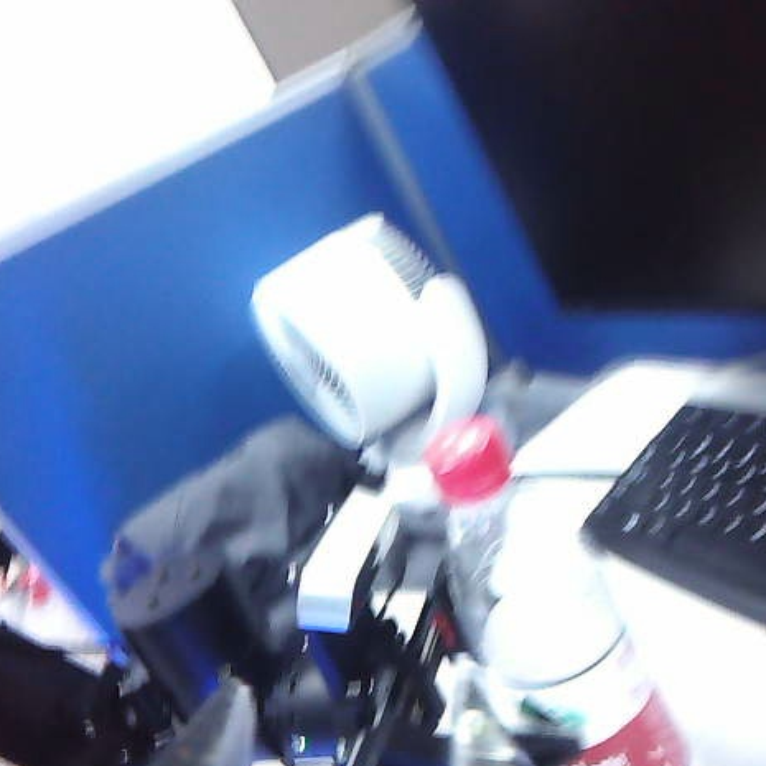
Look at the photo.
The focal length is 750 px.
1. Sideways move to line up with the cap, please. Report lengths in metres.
0.025m right
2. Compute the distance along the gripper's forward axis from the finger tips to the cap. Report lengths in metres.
0.170m
